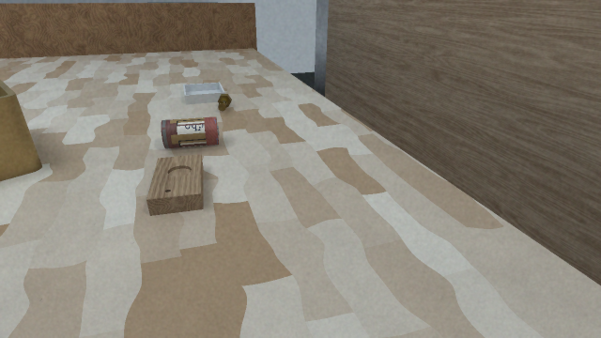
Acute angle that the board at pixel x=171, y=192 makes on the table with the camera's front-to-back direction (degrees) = 14
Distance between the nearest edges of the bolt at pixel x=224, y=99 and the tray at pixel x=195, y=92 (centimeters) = 2
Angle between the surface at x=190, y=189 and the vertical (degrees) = 89
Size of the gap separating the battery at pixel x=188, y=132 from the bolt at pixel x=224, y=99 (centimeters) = 10
